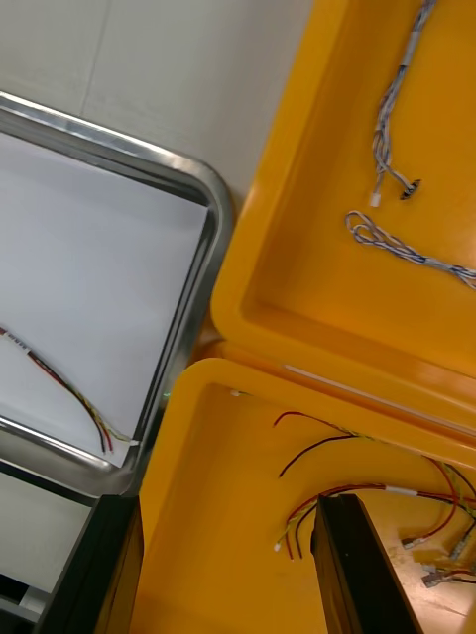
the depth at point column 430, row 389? 8.5 in
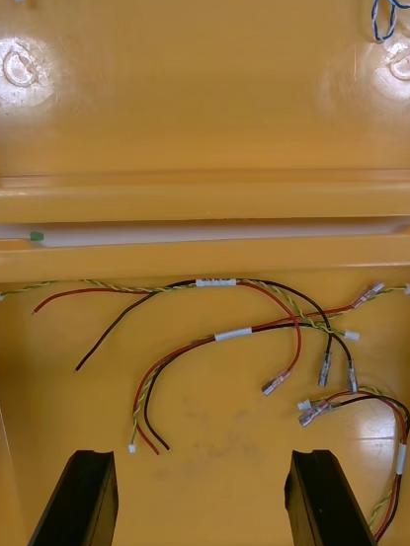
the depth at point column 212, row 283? 9.2 in
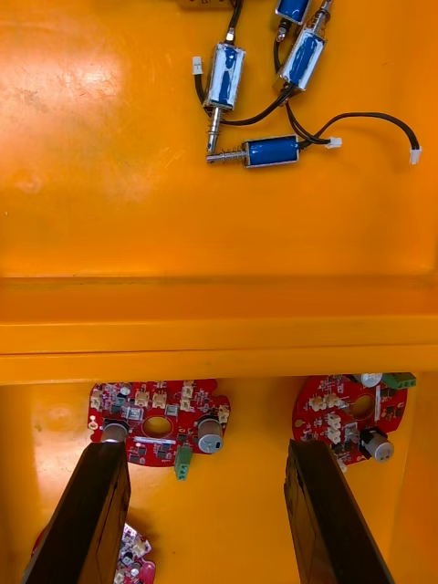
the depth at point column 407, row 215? 8.9 in
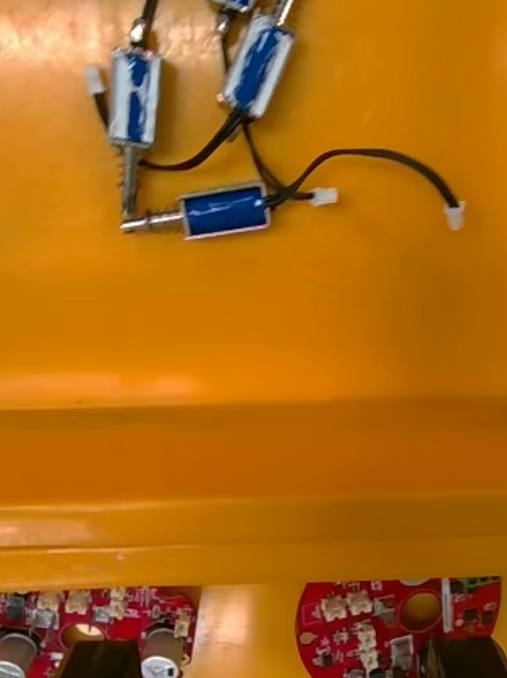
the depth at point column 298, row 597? 10.6 in
